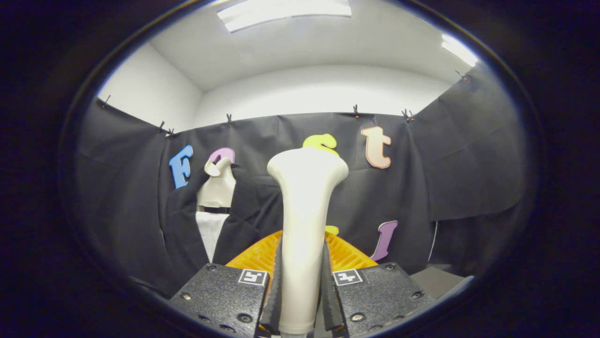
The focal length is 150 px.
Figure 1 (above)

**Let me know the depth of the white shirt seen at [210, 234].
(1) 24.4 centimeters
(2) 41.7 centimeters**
1

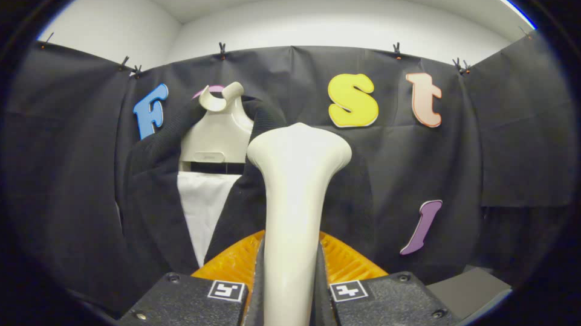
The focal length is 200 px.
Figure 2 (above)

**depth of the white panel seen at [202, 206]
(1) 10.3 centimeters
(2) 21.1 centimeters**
2

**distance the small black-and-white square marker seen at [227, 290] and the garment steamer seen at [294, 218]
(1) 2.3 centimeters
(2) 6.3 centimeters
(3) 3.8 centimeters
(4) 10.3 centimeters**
2

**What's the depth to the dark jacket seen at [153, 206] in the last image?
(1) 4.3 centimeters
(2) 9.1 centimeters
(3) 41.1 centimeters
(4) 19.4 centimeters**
4

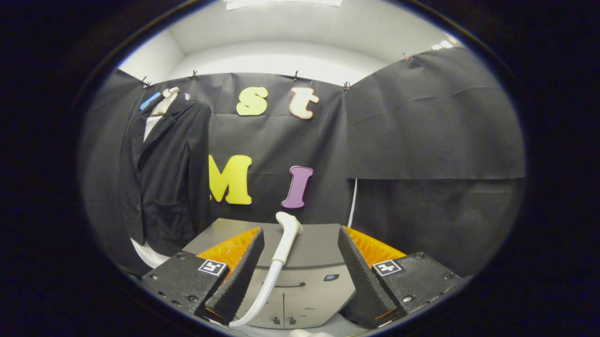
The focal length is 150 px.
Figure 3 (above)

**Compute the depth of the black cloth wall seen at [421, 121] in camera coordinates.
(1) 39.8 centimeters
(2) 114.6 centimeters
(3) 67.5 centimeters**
1

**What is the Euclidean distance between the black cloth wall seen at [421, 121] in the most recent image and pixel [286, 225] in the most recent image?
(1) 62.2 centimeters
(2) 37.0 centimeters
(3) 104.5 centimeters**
1

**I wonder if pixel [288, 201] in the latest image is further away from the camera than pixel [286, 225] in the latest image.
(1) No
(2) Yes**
2

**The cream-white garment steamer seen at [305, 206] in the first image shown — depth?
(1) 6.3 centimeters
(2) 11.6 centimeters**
2

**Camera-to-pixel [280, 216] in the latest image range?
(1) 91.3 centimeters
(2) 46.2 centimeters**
2

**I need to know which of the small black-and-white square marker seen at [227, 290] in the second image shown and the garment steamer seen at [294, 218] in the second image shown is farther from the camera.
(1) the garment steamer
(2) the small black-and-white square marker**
1

